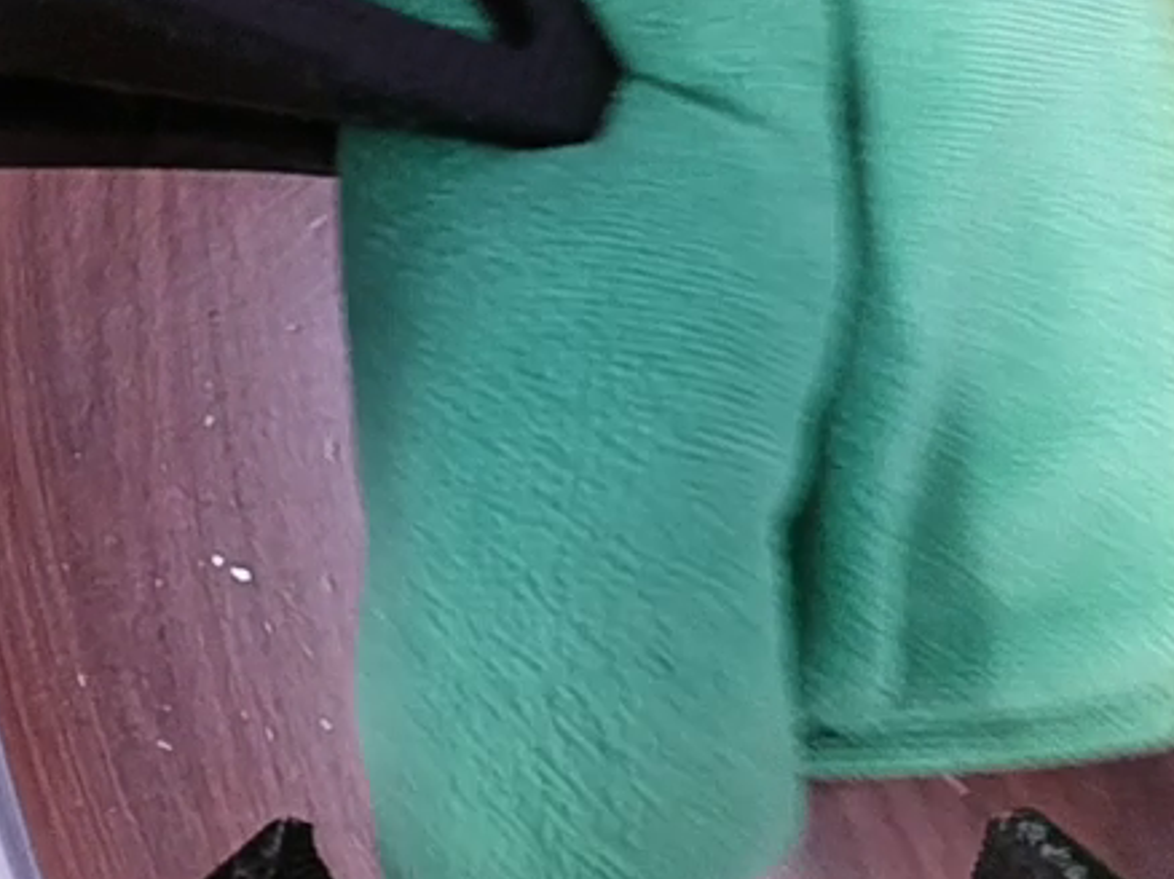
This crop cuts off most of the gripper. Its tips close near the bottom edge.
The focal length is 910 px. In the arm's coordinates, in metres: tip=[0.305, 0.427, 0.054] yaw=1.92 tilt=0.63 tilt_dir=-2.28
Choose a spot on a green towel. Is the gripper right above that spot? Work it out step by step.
Green towel: at (636, 373)
Spot straight below the gripper: (655, 875)
Error right in the picture ≈ 0.003 m
Error up in the picture ≈ 0.055 m
Picture right, in the arm's axes = (cos(yaw), sin(yaw)) = (cos(1.92), sin(1.92)) = (-0.342, 0.940)
Picture up, in the arm's axes = (-sin(yaw), cos(yaw)) = (-0.940, -0.342)
Move = error right × picture right + error up × picture up = 0.003 × (-0.342, 0.940) + 0.055 × (-0.940, -0.342) = (-0.053, -0.016) m
Goal = tip + move = (0.305, 0.427) + (-0.053, -0.016) = (0.252, 0.411) m
Length of the move = √((-0.053)² + (-0.016)²) = 0.055 m
Lined up (within 0.02 m)? 0.055 ≥ 0.02, so no
